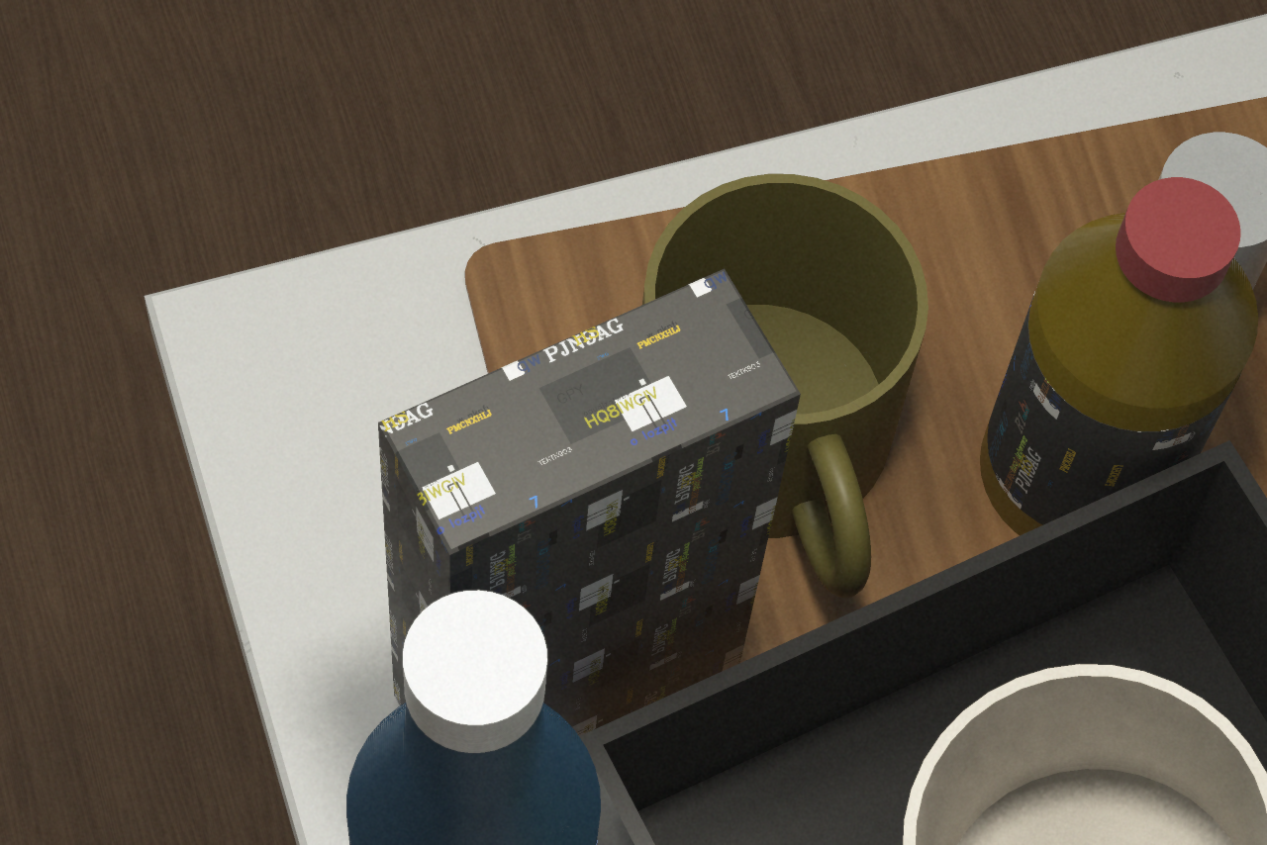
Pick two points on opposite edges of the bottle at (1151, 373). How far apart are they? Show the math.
Actual size ≈ 5.8 cm
Opposite edges: (1023, 327), (1227, 400)
Apparent size = sqrt((1227 - 1023)^2 + (400 - 327)^2) = 217 px
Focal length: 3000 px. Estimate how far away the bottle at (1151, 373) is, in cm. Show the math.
Depth = focal length * actual size / apparent size = 3000 * 5.8 / 217 = 80.2 cm
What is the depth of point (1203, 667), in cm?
87.4
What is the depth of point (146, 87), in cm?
190.5
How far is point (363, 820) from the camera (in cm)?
69.3
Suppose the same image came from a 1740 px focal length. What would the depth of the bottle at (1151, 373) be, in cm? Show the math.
Depth = focal length * actual size / apparent size = 1740 * 5.8 / 217 = 46.5 cm
